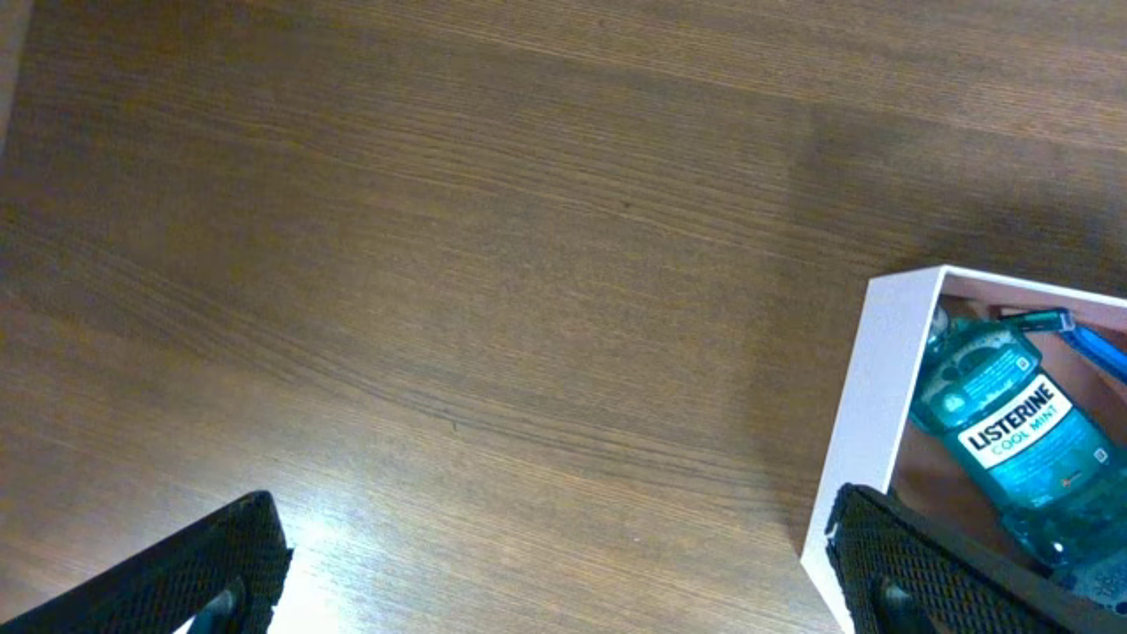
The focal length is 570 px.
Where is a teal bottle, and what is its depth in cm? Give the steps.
Location: (1039, 457)
Opposite edges: (971, 476), (1070, 397)
Apparent span = sqrt((1070 - 971)^2 + (476 - 397)^2) = 127 px
True span ≈ 6.8 cm
Distance = focal length * true span / apparent span = 570 * 6.8 / 127 = 30.5 cm
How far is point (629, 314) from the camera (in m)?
0.390
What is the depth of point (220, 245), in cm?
43.9
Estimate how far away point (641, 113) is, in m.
0.391
